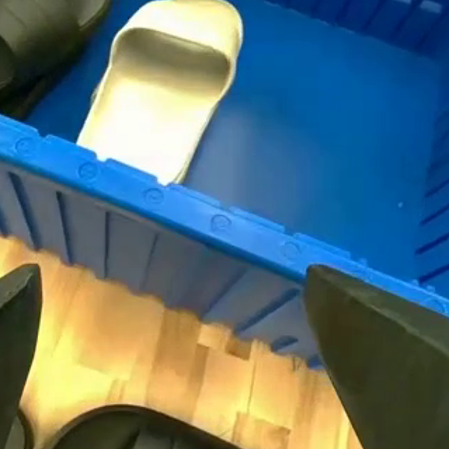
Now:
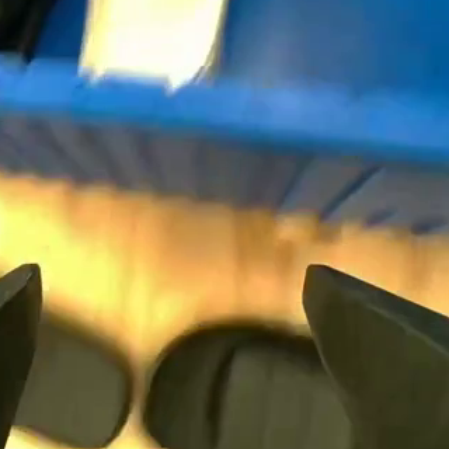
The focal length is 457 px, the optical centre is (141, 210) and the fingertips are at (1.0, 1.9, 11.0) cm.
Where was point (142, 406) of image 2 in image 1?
out of view
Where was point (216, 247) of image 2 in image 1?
[140, 338]
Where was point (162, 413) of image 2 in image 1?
out of view
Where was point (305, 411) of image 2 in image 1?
out of view
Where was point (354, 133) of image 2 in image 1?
[294, 261]
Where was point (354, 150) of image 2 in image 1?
[285, 273]
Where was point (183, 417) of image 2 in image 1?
out of view
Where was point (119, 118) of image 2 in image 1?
[104, 196]
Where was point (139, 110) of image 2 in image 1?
[125, 195]
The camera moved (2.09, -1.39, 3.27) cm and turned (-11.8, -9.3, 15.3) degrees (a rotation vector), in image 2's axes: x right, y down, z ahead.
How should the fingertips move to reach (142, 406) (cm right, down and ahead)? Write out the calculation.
Same point in image 1: out of view, so can't triangulate
Estimated depth ≈ 32.0 cm
Right of the camera = (x - centre x) * depth / focal length = (142 - 141) * 32.0 / 457 = 0.1 cm
Down from the camera = (y - centre y) * depth / focal length = (406 - 210) * 32.0 / 457 = 13.7 cm
From the fingertips = (right, down, depth) - fingertips = (0.1, 13.7, 32.0) - (1.0, 1.9, 11.0) = (-0.9, 11.8, 21.0) cm
Would the fingertips close on that exact spot? no
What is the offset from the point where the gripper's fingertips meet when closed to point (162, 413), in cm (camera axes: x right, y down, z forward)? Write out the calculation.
Same point in image 1: out of view, so can't triangulate
Estimated depth ≈ 30.9 cm
Right of the camera = (x - centre x) * depth / focal length = (162 - 141) * 30.9 / 457 = 1.4 cm
Down from the camera = (y - centre y) * depth / focal length = (413 - 210) * 30.9 / 457 = 13.7 cm
From the fingertips = (right, down, depth) - fingertips = (1.4, 13.7, 30.9) - (1.0, 1.9, 11.0) = (0.4, 11.8, 19.9) cm
Would the fingertips close on that exact spot? no
